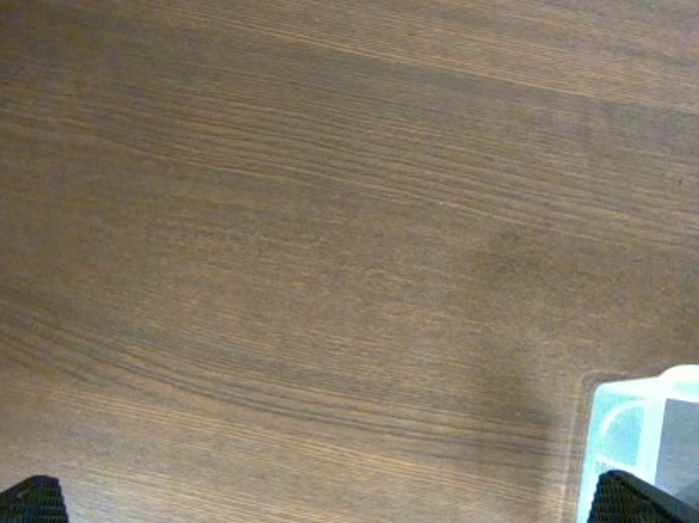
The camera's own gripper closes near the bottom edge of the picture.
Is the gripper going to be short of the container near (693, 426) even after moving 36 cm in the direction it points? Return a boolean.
False
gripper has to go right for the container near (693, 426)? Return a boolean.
True
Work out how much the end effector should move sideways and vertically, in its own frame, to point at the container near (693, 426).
Right 24.4 cm, down 16.3 cm
